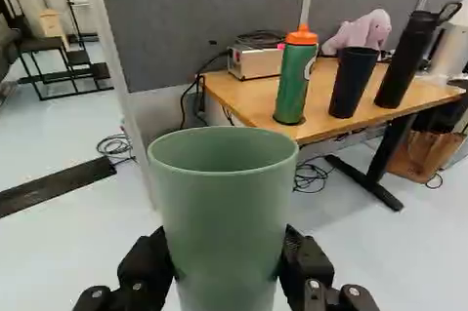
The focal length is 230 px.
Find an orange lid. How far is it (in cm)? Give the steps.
Location: (301, 37)
Edge pixels: (287, 34), (316, 34)
Apparent size = 316 - 287 = 29 px
Physical size: about 6.0 cm
Depth = focal length * physical size / apparent size = 230 * 6.0 / 29 = 47.6 cm
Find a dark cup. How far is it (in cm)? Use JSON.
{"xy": [354, 83], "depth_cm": 57.4}
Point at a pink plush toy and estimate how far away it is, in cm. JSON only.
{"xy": [361, 32], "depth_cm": 96.9}
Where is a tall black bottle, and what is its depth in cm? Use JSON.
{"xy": [407, 57], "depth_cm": 60.3}
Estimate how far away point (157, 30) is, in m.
0.830
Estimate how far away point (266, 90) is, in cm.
80.6
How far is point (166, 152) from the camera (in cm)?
13.9
